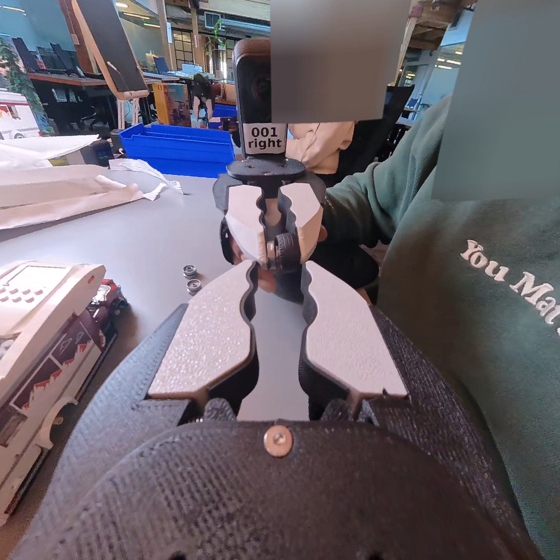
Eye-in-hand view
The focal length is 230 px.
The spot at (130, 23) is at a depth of 467.7 centimeters.
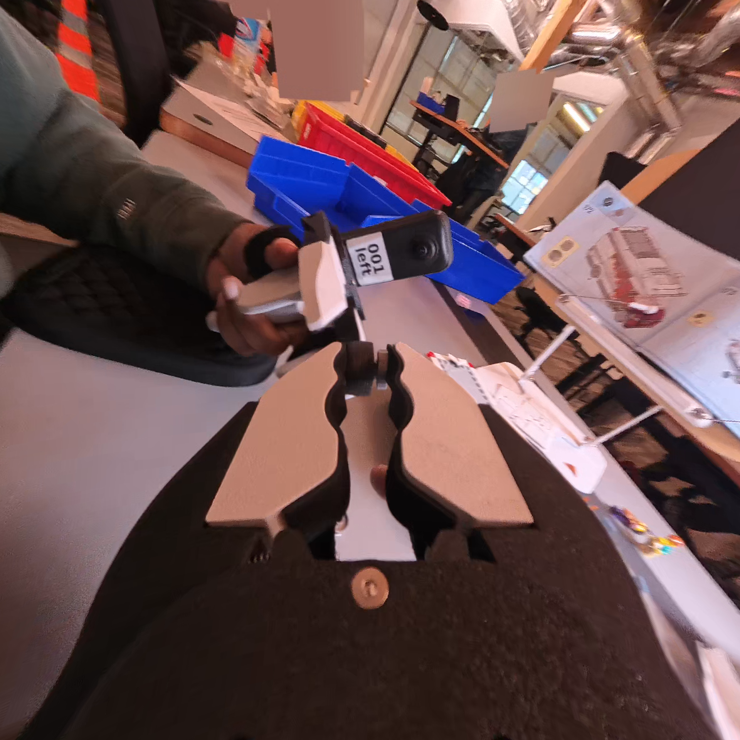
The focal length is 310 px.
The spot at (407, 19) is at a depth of 490.5 centimeters.
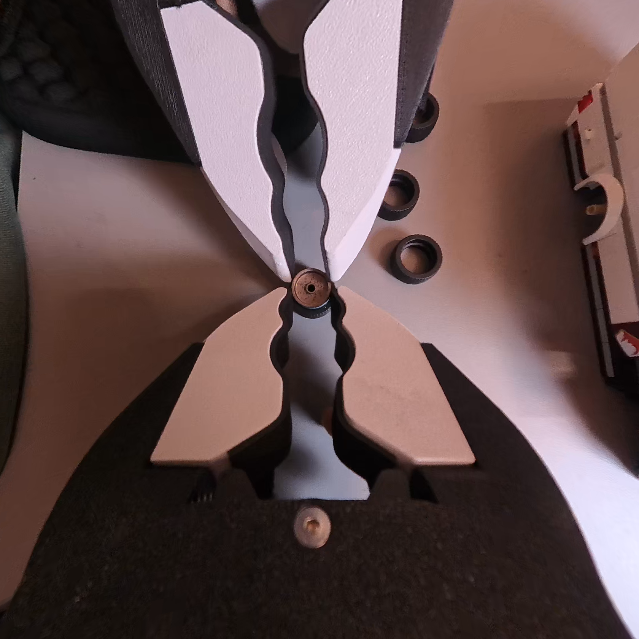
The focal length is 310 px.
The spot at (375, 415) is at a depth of 7.3 centimeters.
